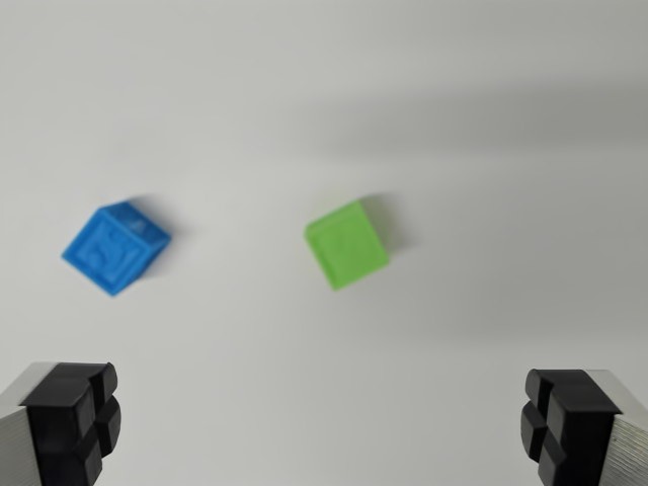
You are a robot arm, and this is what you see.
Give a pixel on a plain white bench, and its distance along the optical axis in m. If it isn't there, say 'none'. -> (x=324, y=91), 0.449 metres
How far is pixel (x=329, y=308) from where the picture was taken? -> 0.481 metres.
